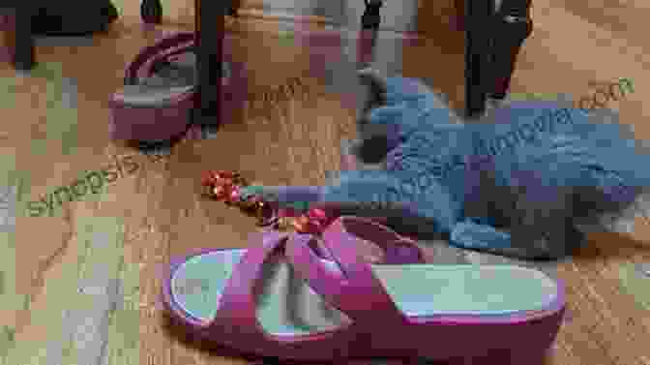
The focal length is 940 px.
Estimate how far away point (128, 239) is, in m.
0.632
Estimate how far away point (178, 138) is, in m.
0.754
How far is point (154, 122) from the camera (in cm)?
72.6
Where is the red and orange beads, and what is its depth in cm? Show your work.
Pixel: (261, 207)
Edges: (202, 180), (322, 229)
Size in pixels = sqrt((322 - 202)**2 + (229 - 180)**2) = 130 px
Physical size ~ 9.3 cm
Distance = focal length * physical size / size in pixels = 940 * 9.3 / 130 = 67.2 cm
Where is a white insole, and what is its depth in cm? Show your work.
Pixel: (398, 282)
Edges: (174, 290), (554, 290)
Size in pixels = 554 - 174 = 380 px
Physical size ~ 23.0 cm
Distance = focal length * physical size / size in pixels = 940 * 23.0 / 380 = 56.9 cm
